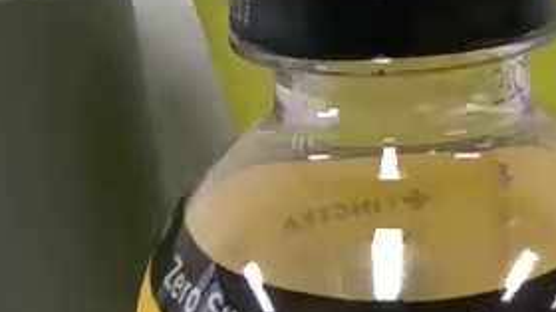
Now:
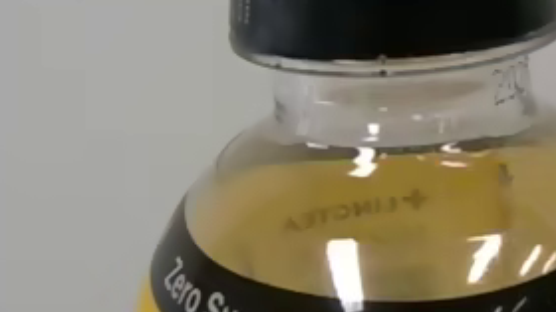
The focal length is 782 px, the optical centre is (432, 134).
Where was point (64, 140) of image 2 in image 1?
out of view
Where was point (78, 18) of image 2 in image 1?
out of view
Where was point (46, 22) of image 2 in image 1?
out of view
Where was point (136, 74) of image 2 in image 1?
out of view
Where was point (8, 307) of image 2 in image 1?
out of view
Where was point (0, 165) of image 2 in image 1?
out of view
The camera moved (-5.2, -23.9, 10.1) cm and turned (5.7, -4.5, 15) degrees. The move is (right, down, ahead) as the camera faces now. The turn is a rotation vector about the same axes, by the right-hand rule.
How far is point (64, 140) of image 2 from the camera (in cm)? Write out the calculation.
Same point in image 1: out of view, so can't triangulate
Depth ≈ 28.4 cm
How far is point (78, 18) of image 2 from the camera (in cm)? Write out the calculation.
Same point in image 1: out of view, so can't triangulate
Depth ≈ 27.5 cm
